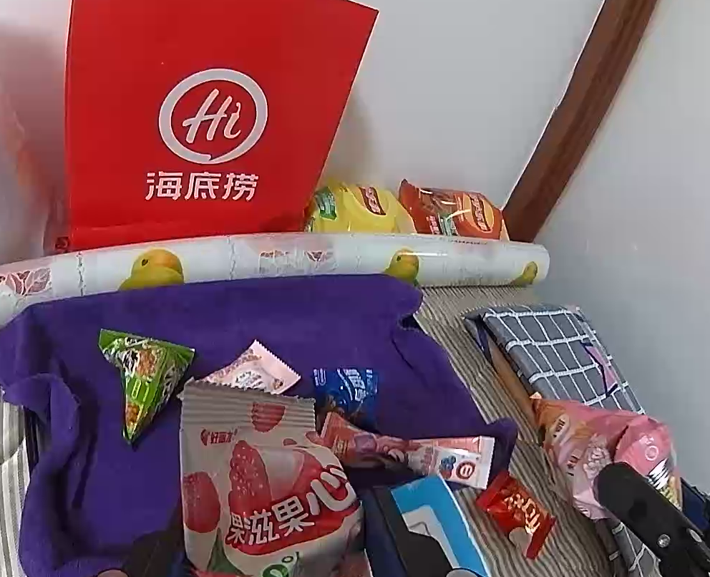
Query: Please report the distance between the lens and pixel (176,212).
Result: about 36.0 cm
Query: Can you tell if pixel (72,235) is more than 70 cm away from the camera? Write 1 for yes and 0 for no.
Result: 0
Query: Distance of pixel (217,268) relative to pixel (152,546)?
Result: about 28.9 cm
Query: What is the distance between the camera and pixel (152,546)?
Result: about 7.4 cm
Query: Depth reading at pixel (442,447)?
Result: about 27.5 cm
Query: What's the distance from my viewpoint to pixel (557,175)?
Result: about 70.8 cm
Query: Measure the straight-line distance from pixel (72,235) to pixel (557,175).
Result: about 72.6 cm
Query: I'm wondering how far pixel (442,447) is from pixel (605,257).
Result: about 56.1 cm
